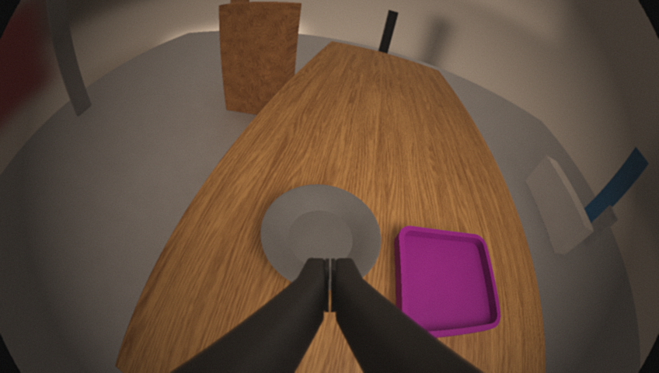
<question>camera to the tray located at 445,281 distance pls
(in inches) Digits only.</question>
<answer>9.6</answer>
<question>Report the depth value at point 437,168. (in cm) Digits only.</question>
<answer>39.7</answer>
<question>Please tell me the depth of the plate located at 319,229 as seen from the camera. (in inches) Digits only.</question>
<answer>10.7</answer>
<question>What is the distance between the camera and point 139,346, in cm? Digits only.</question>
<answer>13.4</answer>
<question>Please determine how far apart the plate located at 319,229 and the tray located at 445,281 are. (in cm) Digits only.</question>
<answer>17.8</answer>
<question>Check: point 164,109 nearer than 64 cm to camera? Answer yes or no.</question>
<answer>no</answer>
